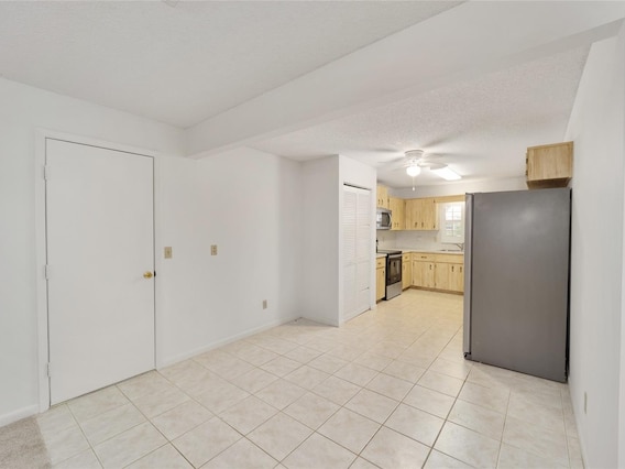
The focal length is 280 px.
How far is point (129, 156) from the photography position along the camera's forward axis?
278 centimetres

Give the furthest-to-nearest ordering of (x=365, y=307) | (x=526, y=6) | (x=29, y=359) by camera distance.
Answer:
(x=365, y=307), (x=29, y=359), (x=526, y=6)

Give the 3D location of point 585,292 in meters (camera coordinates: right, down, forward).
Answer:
(1.75, 0.37, 1.80)

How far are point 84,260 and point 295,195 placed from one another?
2.80 metres

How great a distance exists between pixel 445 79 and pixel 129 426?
3082mm

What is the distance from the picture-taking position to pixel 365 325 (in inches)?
167

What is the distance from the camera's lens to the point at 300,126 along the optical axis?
2.14 m

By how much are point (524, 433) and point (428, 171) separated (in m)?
3.99

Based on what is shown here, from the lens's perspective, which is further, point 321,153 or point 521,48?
point 321,153

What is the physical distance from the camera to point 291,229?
4.50 metres

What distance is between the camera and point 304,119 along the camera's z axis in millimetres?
2055

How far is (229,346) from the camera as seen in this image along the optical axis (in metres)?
3.54

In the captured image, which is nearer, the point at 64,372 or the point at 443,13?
the point at 443,13

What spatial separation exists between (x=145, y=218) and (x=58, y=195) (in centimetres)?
68

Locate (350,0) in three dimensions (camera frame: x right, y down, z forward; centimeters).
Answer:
(18, -113, 137)

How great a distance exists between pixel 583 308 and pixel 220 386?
2910mm

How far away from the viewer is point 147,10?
4.73ft

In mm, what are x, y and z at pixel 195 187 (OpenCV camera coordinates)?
(-1331, -533, 3255)

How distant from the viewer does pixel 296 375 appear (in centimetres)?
281

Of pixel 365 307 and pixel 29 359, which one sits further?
pixel 365 307

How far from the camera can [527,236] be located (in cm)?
281

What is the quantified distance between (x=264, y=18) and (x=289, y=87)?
0.65m

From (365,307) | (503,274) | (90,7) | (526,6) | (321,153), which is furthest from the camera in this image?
(365,307)
